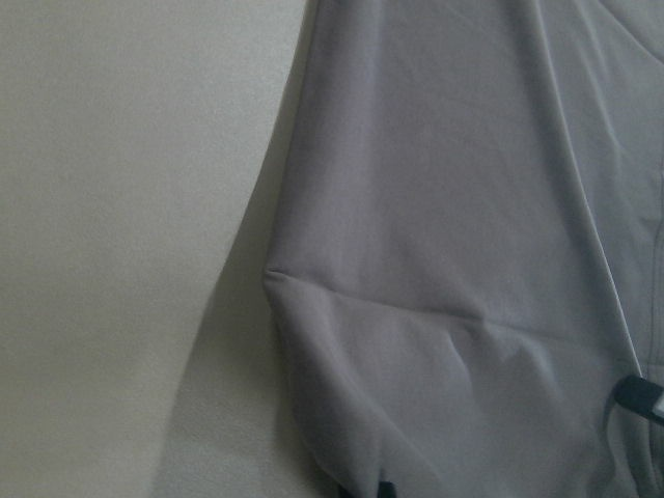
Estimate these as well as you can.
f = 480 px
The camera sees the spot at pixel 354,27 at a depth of 23 centimeters.
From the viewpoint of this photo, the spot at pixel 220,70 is 19 centimeters away.
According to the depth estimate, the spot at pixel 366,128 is 23 centimeters from the camera.
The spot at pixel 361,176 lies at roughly 23 centimeters from the camera.
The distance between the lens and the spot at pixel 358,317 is 22 centimeters.
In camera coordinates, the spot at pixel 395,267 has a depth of 23 centimeters.
